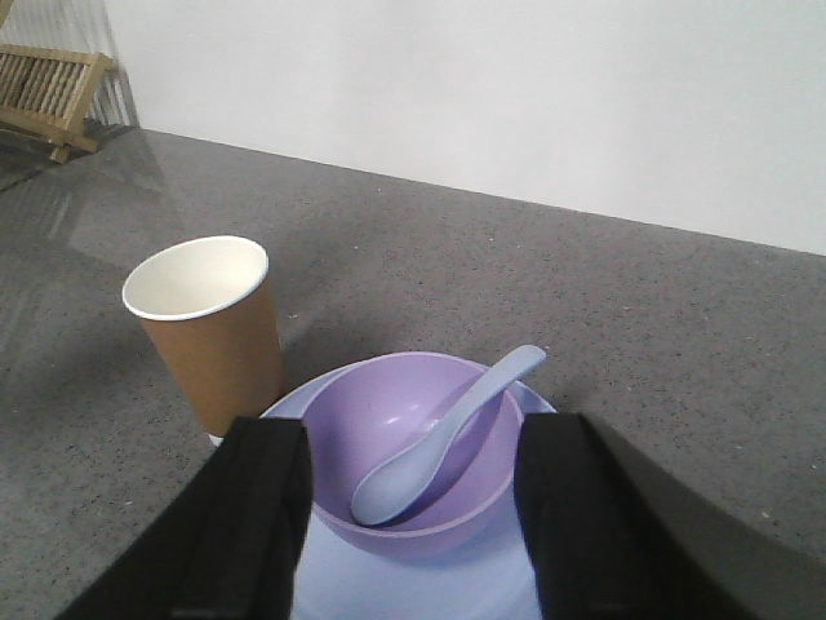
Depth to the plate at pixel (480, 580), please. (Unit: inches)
13.7 inches, roughly.
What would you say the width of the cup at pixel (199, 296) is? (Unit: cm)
roughly 7.6 centimetres
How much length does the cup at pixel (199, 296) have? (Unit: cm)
About 12.6 centimetres.
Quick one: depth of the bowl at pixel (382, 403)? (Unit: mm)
425 millimetres or so.
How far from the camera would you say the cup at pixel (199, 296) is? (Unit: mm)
440 millimetres.
